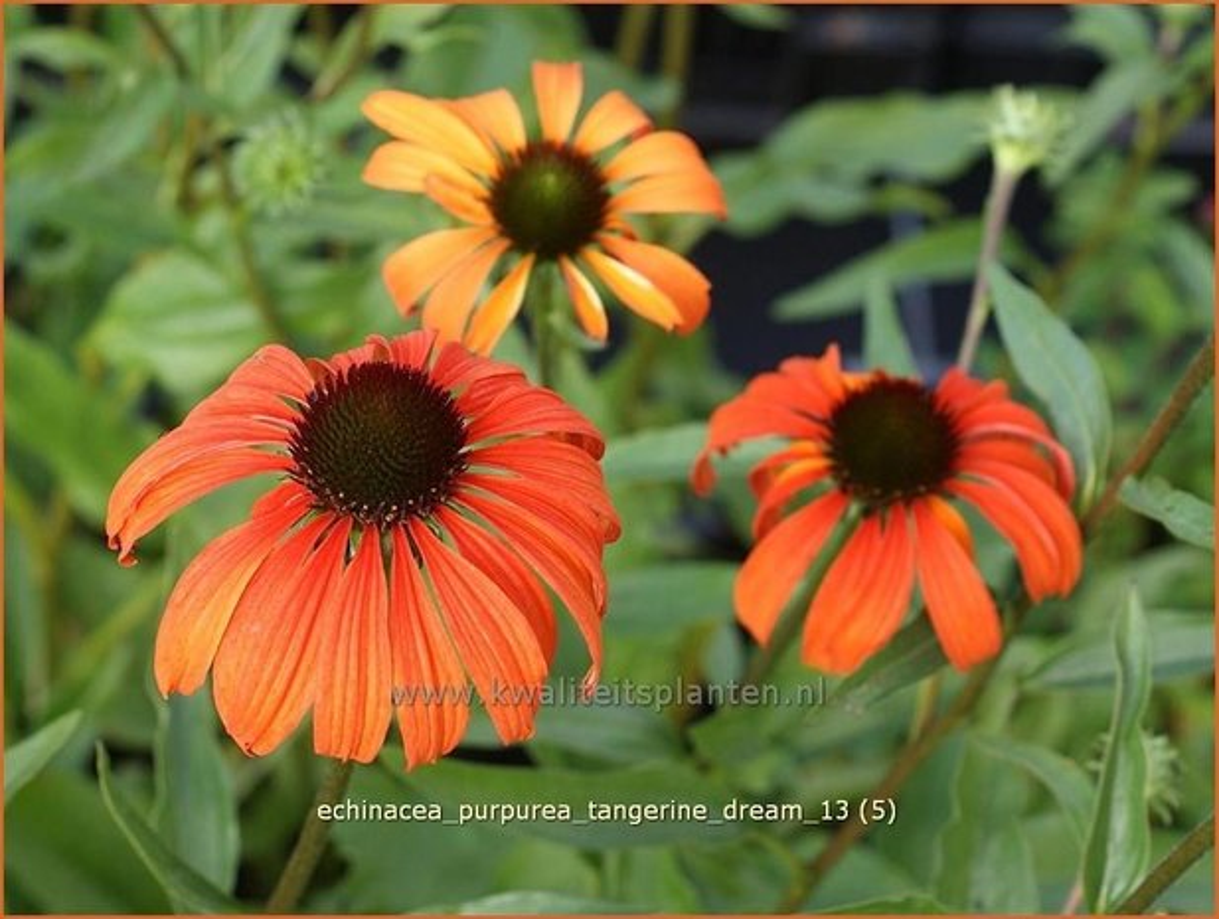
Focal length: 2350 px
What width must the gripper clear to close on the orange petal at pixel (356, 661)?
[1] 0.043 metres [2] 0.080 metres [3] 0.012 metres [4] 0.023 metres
[3] 0.012 metres
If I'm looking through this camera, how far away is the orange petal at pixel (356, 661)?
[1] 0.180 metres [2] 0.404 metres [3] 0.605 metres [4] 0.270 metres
[2] 0.404 metres
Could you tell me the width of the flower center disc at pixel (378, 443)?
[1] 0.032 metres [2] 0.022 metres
[1] 0.032 metres
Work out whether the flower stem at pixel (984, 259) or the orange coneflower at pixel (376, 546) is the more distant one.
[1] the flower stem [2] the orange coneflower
[1] the flower stem
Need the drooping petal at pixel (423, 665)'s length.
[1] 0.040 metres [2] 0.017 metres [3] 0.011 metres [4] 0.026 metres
[1] 0.040 metres
